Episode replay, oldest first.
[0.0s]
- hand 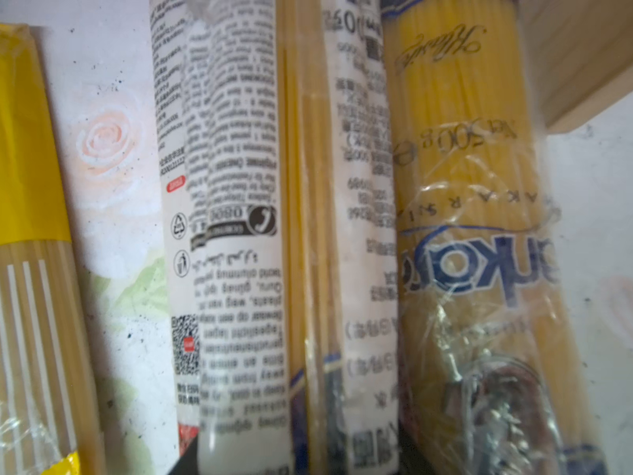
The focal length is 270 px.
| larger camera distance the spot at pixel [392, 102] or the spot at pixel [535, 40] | spot at pixel [535, 40] |
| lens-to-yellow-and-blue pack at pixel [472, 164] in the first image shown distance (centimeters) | 10 |
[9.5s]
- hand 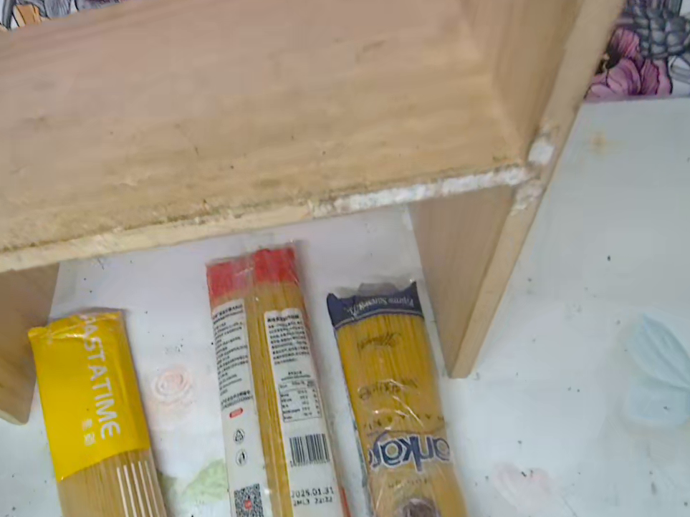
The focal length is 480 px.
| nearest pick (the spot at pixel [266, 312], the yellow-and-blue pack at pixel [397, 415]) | yellow-and-blue pack at pixel [397, 415] |
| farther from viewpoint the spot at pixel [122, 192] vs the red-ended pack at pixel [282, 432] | red-ended pack at pixel [282, 432] |
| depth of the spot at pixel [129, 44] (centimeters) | 30 |
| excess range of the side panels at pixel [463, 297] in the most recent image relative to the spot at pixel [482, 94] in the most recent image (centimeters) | 8 |
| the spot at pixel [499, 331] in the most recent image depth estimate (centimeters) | 42 |
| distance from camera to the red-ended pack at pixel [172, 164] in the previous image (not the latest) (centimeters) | 12 |
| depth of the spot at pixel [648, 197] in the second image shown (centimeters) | 49 |
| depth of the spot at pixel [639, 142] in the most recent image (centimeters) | 52 |
